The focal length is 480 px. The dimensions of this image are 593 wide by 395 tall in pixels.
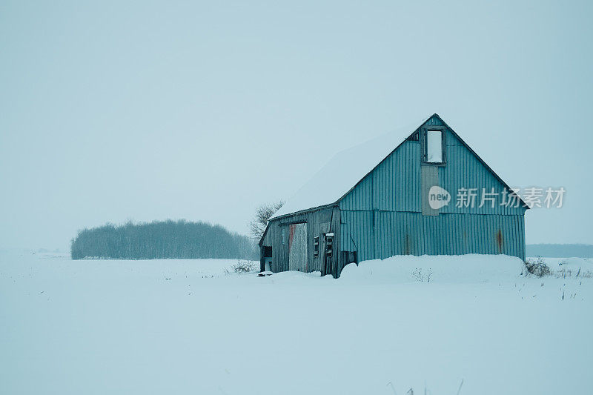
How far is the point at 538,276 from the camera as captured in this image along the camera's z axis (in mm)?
23656

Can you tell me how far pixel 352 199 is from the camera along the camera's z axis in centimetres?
2191

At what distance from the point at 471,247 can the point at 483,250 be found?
733mm

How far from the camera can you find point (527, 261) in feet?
82.8

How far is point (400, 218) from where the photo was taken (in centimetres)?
2252

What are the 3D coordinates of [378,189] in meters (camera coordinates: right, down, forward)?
(3.84, -0.38, 22.34)

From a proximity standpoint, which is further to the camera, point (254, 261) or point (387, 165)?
point (254, 261)

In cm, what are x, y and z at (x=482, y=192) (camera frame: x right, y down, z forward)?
(930, -26, 2377)

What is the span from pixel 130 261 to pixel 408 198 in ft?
172

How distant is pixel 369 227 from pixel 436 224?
3553mm

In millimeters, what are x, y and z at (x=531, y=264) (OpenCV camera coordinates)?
(12295, 3524, 24891)

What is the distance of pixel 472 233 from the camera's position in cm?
2345

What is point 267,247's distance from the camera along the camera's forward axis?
32312 mm

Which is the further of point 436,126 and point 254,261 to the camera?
point 254,261

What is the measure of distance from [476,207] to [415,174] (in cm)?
368

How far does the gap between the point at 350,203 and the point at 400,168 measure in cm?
312

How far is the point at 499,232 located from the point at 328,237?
877cm

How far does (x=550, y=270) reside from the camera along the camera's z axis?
86.9ft

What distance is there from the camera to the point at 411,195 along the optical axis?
2273 centimetres

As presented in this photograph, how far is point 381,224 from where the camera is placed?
22172 millimetres

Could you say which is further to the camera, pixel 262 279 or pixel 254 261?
pixel 254 261
